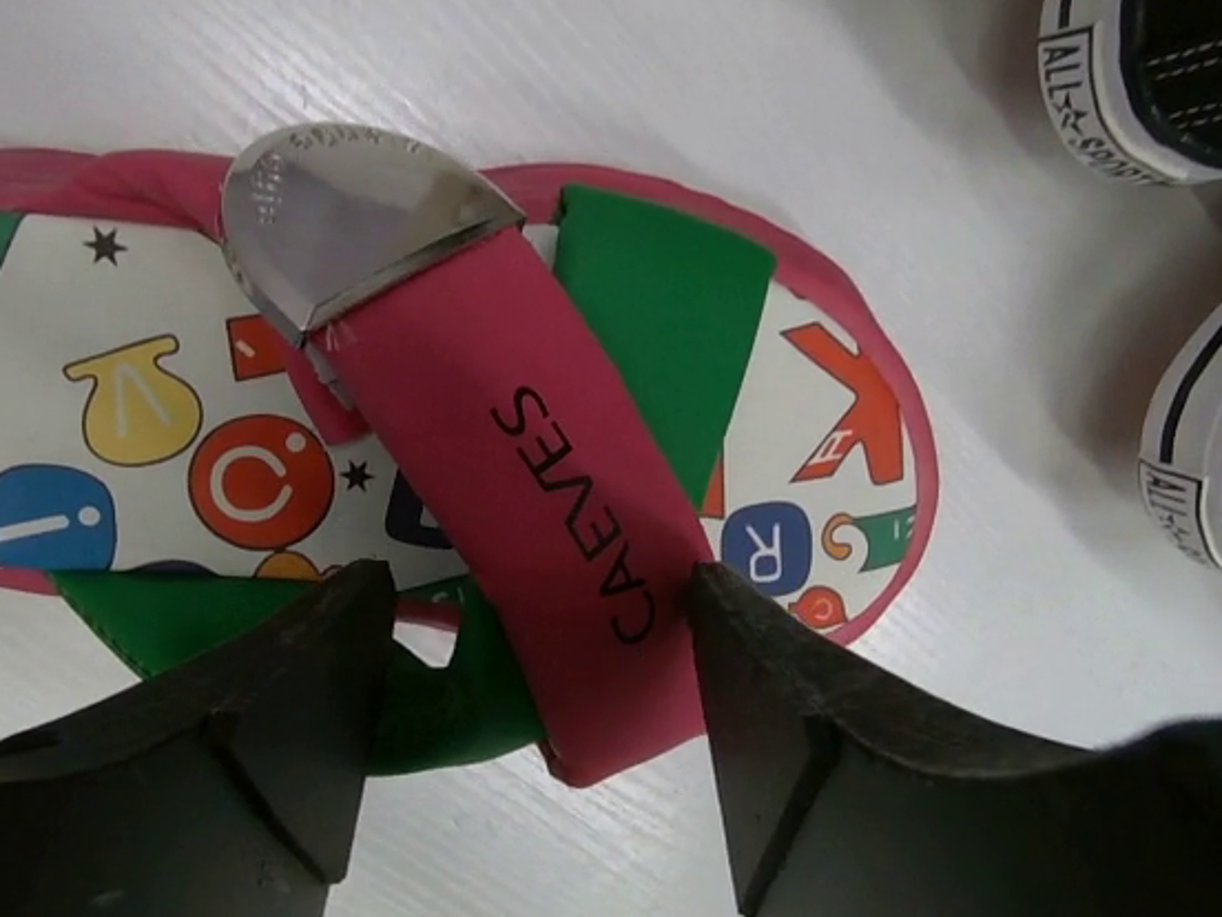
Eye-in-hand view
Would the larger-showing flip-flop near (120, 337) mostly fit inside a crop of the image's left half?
yes

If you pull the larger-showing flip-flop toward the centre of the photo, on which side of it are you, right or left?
right

